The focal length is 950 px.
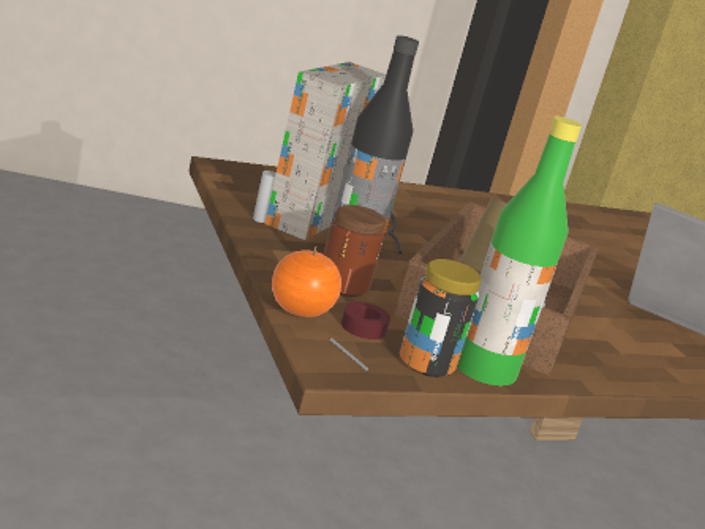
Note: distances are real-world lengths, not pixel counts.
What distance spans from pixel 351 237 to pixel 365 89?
0.870ft

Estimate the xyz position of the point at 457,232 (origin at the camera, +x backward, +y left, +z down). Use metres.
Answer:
(-1.336, -0.149, -0.045)

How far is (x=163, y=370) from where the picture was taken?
8.295 ft

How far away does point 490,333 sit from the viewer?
1036mm

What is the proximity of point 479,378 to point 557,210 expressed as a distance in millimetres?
209

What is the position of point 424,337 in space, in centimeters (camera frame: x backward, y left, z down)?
(-102.1, -7.8, 7.8)

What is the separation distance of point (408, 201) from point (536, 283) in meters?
0.58

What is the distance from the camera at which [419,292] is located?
1022 mm

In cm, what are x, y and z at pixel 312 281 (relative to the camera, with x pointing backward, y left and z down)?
(-105.7, 4.5, 1.9)

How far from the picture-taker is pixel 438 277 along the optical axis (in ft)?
3.28

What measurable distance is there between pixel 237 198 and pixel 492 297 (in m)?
0.51

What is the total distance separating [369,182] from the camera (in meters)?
1.24

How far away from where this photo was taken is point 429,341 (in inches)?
40.16

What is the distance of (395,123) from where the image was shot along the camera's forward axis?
1.21 metres

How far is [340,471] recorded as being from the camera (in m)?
2.30

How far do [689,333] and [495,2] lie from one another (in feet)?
5.64

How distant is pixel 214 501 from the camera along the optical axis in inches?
82.60
